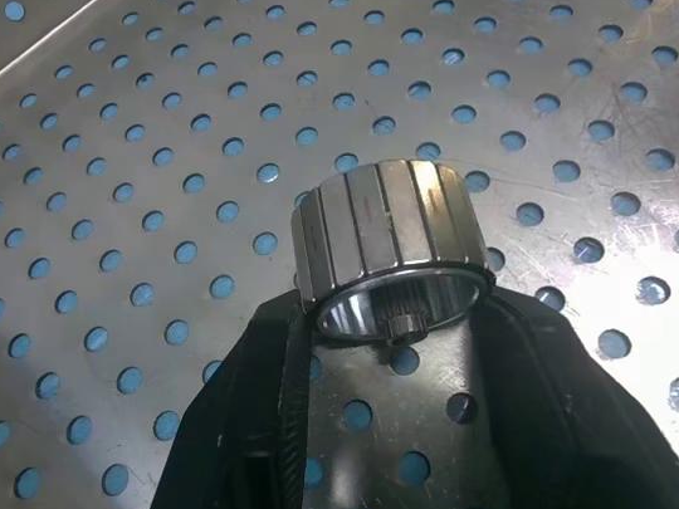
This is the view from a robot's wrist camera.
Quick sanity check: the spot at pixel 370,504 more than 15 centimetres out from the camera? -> no
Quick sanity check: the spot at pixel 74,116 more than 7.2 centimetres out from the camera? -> yes
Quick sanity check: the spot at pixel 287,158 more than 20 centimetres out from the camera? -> no
